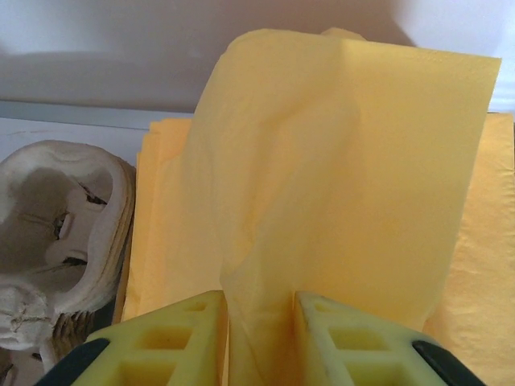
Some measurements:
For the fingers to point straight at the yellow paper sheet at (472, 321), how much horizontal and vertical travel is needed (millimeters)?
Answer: Right by 98 mm, down by 46 mm
